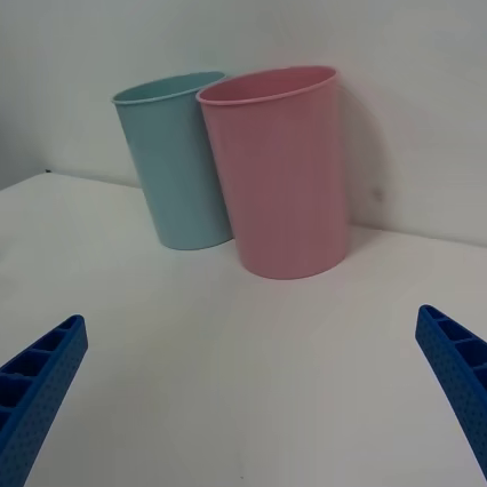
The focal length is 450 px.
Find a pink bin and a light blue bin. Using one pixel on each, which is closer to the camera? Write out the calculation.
Pink bin: pixel (281, 176), depth ≈ 48.3 cm
Light blue bin: pixel (177, 172), depth ≈ 59.3 cm
Compare the depths: 48.3 < 59.3
Answer: pink bin
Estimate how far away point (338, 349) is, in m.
0.424
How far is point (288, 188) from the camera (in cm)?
49.0
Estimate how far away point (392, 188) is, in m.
0.578
